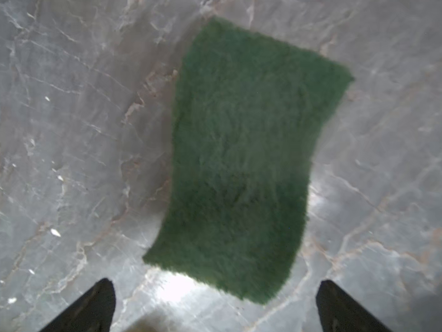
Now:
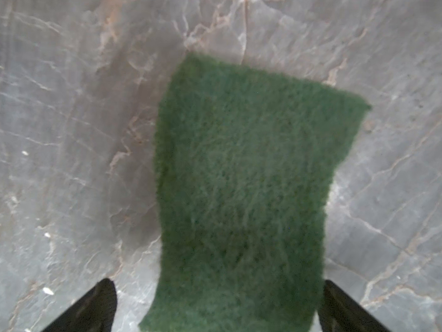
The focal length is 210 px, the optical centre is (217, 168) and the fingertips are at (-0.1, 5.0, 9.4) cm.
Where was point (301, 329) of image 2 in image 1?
[284, 266]
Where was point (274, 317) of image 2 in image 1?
[262, 254]
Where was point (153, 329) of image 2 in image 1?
[156, 260]
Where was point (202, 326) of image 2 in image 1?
[199, 261]
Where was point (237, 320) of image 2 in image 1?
[230, 256]
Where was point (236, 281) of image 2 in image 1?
[233, 219]
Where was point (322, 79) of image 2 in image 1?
[316, 51]
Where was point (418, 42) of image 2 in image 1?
[394, 27]
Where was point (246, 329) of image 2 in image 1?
[237, 265]
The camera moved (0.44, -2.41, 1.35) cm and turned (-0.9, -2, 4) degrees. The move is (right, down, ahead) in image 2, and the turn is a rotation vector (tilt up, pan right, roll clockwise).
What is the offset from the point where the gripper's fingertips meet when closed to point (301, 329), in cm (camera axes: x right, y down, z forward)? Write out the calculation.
Match in image 1: (284, 266)
Lens distortion: small
Corrected for the turn = (284, 266) rotated by (0.9, 2, -4) degrees = (298, 258)
Disparity in y = 258 - 329 = -71 px
Pixels from centre = 258 - 168 = 90 px
Depth = (focal length · move down - pixels from centre · move ahead) / disparity = (210 · (-2.41) - 90 · 1.35) / (-71) = (-506.1 - 121.5) / (-71) = -627.6 / (-71) = 8.8 cm
Right of the camera ≈ 3.6 cm
Down from the camera ≈ 6.3 cm
Offset = (right, down, depth) - fingertips = (3.6, 6.3, 8.8) - (-0.1, 5.0, 9.4) = (3.7, 1.3, -0.6) cm
Would closing now pinch that exact spot? maybe
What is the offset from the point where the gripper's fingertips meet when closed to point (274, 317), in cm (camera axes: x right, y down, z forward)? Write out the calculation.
Match in image 1: (262, 254)
Lens distortion: small
Corrected for the turn = (262, 254) rotated by (0.9, 2, -4) degrees = (275, 247)
Disparity in y = 247 - 317 = -70 px
Pixels from centre = 247 - 168 = 79 px
Depth = (focal length · move down - pixels from centre · move ahead) / disparity = (210 · (-2.41) - 79 · 1.35) / (-70) = (-506.1 - 106.65) / (-70) = -612.75 / (-70) = 8.8 cm
Right of the camera ≈ 2.4 cm
Down from the camera ≈ 5.8 cm
Offset = (right, down, depth) - fingertips = (2.4, 5.8, 8.8) - (-0.1, 5.0, 9.4) = (2.5, 0.8, -0.6) cm
Would closing now pinch that exact spot? maybe
